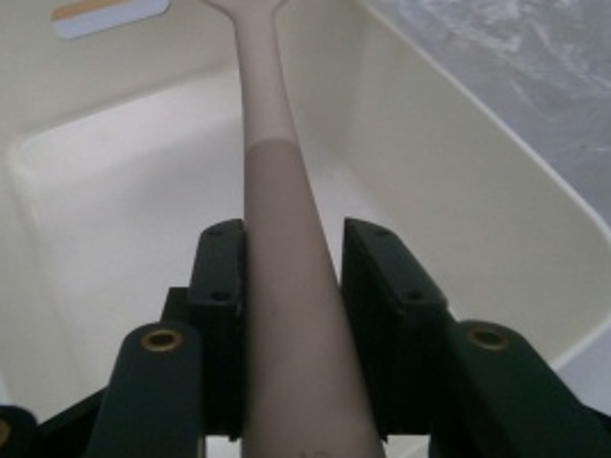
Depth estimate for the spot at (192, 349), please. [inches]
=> 2.7in or so.
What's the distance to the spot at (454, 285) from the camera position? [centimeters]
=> Maybe 26.1cm.
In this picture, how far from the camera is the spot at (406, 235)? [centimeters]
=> It's roughly 27.9cm from the lens.
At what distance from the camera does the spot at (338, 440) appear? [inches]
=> Maybe 2.7in.
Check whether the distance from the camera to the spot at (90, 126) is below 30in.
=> Yes
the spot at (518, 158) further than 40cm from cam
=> No
